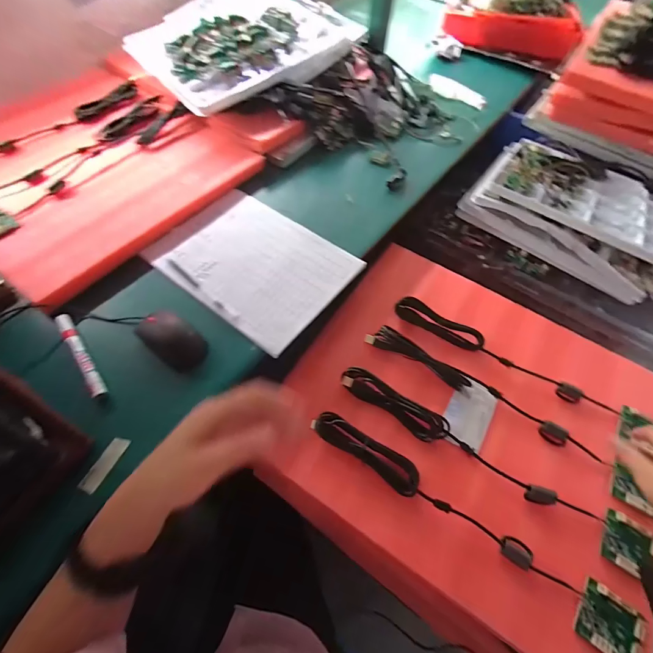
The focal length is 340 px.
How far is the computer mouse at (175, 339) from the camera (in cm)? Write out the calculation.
Edges: (146, 317), (199, 367)
Actual span parallel to the image plane ≈ 9.7 cm
Apparent span = sqrt((199 - 146)^2 + (367 - 317)^2) = 73 px
Distance from the camera = focal length * actual span / apparent span = 340 * 9.7 / 73 = 45.2 cm
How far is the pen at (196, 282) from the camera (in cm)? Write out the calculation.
Edges: (167, 259), (222, 308)
Actual span parallel to the image plane ≈ 11.0 cm
Apparent span = sqrt((222 - 167)^2 + (308 - 259)^2) = 74 px
Distance from the camera = focal length * actual span / apparent span = 340 * 11.0 / 74 = 50.5 cm
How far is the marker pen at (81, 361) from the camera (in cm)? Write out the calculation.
Edges: (59, 314), (101, 397)
Actual span parallel to the image plane ≈ 12.1 cm
Apparent span = sqrt((101 - 59)^2 + (397 - 314)^2) = 93 px
Distance from the camera = focal length * actual span / apparent span = 340 * 12.1 / 93 = 44.2 cm
